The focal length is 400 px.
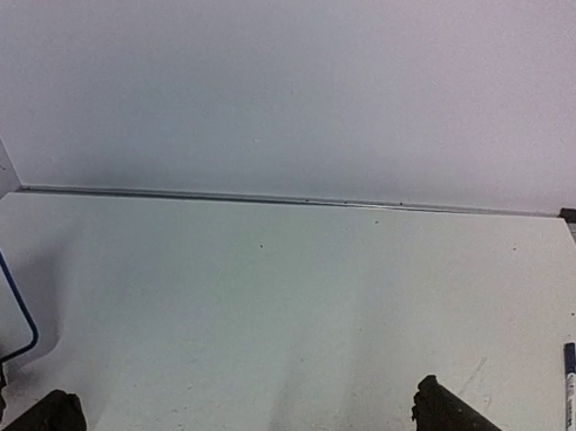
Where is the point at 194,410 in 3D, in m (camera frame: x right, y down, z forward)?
(-0.091, 0.198, 0.368)

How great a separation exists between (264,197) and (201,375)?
34.7 centimetres

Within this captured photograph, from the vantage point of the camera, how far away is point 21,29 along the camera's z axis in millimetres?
568

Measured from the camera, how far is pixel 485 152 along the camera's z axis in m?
0.55

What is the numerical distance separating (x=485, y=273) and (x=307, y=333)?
0.24 m

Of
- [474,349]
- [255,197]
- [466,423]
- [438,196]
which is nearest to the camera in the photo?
[466,423]

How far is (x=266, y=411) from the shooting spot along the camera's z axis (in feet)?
1.20

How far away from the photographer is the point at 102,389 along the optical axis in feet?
1.27

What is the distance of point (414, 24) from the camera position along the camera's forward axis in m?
0.46

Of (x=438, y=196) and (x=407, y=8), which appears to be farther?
(x=438, y=196)

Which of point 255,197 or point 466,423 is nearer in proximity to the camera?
point 466,423

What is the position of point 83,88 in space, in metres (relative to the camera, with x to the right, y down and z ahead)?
(-0.356, -0.227, 0.626)

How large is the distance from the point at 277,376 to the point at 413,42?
43.3cm

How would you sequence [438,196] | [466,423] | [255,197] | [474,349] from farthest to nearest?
[255,197] > [438,196] > [474,349] > [466,423]

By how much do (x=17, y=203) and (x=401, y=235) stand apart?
762 millimetres

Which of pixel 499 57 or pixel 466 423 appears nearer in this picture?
pixel 466 423

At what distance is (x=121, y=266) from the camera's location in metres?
0.55

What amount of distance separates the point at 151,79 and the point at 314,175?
0.30 meters

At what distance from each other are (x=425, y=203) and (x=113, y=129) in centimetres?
55.1

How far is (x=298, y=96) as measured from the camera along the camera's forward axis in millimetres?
561

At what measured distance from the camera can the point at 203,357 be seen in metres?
0.42

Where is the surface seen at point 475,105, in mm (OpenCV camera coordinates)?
(262, -149, 507)

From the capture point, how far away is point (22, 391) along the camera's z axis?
0.38 meters
